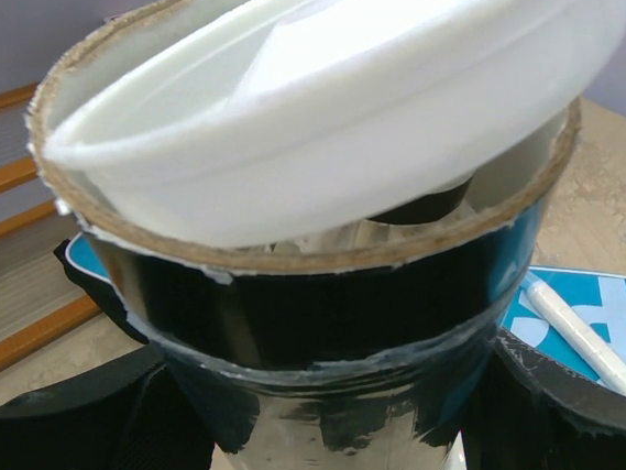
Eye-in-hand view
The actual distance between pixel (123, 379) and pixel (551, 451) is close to 7.3cm.
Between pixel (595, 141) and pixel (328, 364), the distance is 73.9cm.
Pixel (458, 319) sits 6.4cm from the camera.
